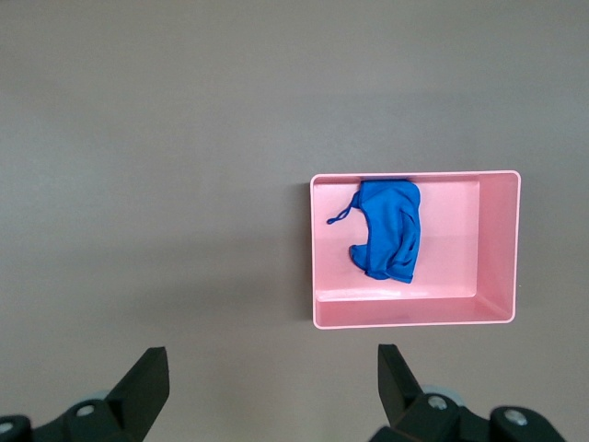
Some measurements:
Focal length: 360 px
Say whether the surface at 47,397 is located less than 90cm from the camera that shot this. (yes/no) yes
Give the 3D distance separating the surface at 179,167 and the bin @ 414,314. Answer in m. approx. 0.486m
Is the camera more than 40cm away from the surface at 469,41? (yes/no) yes
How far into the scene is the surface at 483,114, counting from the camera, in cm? approx. 62.3cm
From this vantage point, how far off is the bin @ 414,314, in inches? approx. 24.2in
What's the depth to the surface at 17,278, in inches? approx. 25.6in
